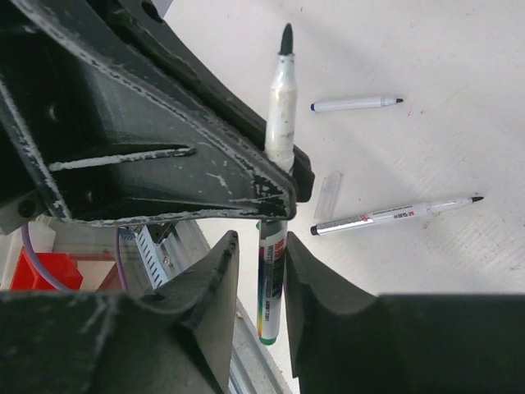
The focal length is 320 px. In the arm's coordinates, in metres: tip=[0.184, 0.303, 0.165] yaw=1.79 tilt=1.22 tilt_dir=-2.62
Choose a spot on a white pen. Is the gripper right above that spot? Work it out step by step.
White pen: at (418, 209)
Spot straight below the gripper: (260, 237)
Gap right in the picture ≈ 0.039 m
Gap up in the picture ≈ 0.030 m
Picture right, in the arm's axes = (cos(yaw), sin(yaw)) = (cos(1.79), sin(1.79)) = (-0.217, 0.976)
Picture up, in the arm's axes = (-sin(yaw), cos(yaw)) = (-0.976, -0.217)
Move = gap right × picture right + gap up × picture up = 0.039 × (-0.217, 0.976) + 0.030 × (-0.976, -0.217) = (-0.038, 0.032) m
New position = tip + move = (0.184, 0.303) + (-0.038, 0.032) = (0.146, 0.335) m
Distance to move = √((-0.038)² + 0.032²) = 0.050 m
Lined up (within 0.02 m)? 0.050 ≥ 0.02, so no
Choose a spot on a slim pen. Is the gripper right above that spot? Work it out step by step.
Slim pen: at (280, 125)
Spot straight below the gripper: (260, 237)
Gap right in the picture ≈ 0.045 m
Gap up in the picture ≈ 0.025 m
Picture right, in the arm's axes = (cos(yaw), sin(yaw)) = (cos(1.79), sin(1.79)) = (-0.217, 0.976)
Picture up, in the arm's axes = (-sin(yaw), cos(yaw)) = (-0.976, -0.217)
Move = gap right × picture right + gap up × picture up = 0.045 × (-0.217, 0.976) + 0.025 × (-0.976, -0.217) = (-0.034, 0.038) m
New position = tip + move = (0.184, 0.303) + (-0.034, 0.038) = (0.150, 0.341) m
Distance to move = √((-0.034)² + 0.038²) = 0.051 m
Lined up (within 0.02 m)? 0.051 ≥ 0.02, so no
